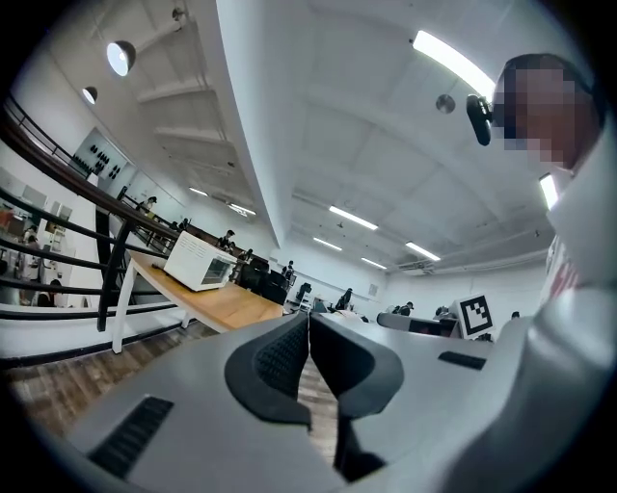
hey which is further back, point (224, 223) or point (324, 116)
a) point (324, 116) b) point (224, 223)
b
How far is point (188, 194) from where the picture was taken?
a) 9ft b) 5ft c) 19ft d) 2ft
c
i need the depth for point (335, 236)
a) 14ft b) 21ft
b
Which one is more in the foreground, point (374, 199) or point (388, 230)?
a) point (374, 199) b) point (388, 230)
a
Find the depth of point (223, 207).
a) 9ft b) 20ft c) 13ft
b
